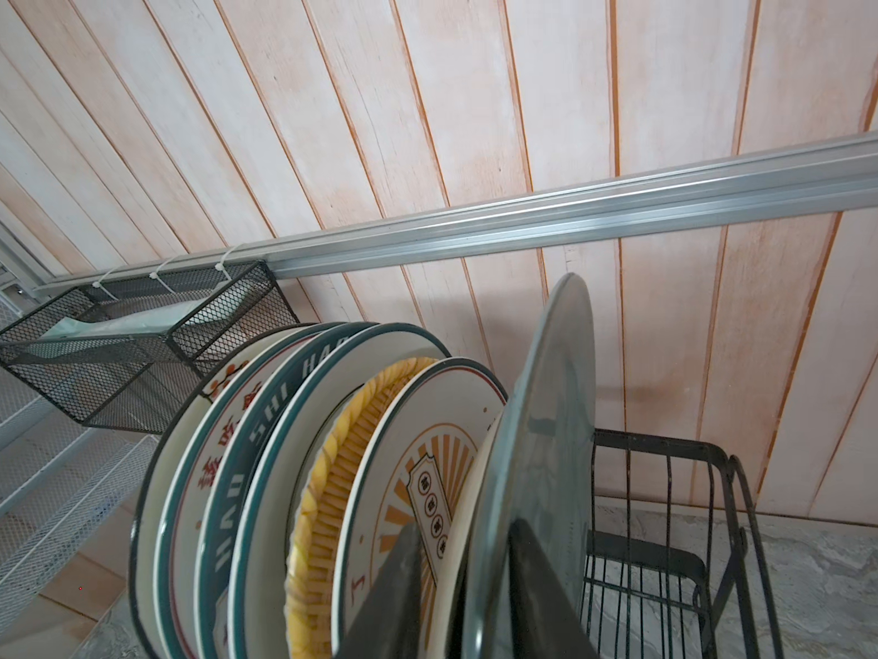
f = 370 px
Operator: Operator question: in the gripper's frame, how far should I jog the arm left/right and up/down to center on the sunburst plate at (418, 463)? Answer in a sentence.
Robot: The sideways and vertical offset from the gripper's axis to the sunburst plate at (418, 463) is 0.9 in to the left and 2.4 in down.
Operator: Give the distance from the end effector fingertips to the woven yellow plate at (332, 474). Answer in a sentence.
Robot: The distance from the fingertips to the woven yellow plate at (332, 474) is 3.5 in.
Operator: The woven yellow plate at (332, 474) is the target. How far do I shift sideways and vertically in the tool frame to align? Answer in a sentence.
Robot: The sideways and vertical offset from the gripper's axis to the woven yellow plate at (332, 474) is 2.2 in to the left and 1.5 in down.
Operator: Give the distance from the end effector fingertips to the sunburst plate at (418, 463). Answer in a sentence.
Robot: The distance from the fingertips to the sunburst plate at (418, 463) is 4.2 in.
